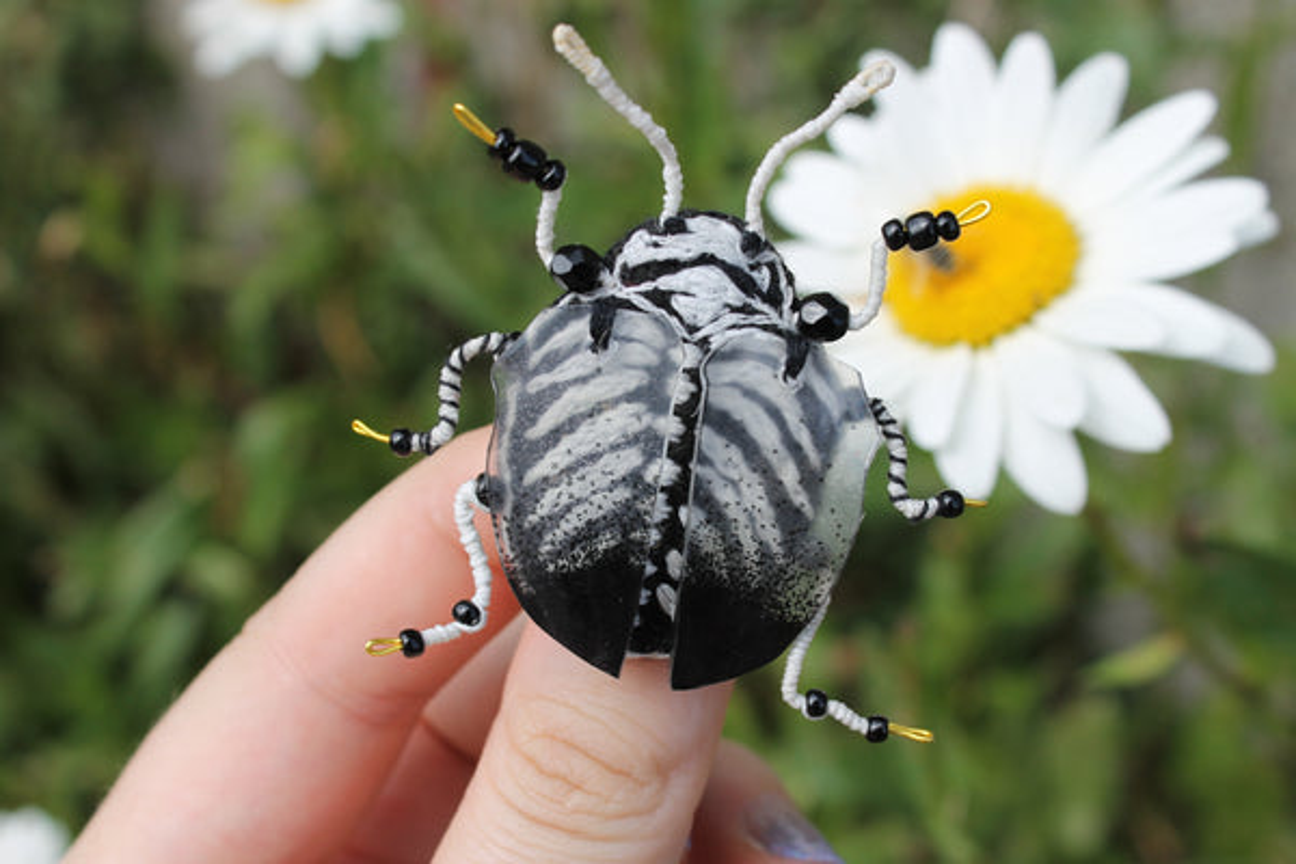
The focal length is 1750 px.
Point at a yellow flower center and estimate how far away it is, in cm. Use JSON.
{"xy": [986, 271], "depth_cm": 19.5}
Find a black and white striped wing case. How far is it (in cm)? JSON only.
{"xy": [579, 471], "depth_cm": 13.9}
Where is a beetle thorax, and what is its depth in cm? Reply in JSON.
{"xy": [705, 275], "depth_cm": 14.1}
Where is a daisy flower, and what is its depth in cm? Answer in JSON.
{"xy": [1024, 262], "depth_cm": 19.6}
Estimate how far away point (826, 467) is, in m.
0.14
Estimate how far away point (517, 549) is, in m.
0.14
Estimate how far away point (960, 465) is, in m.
0.18
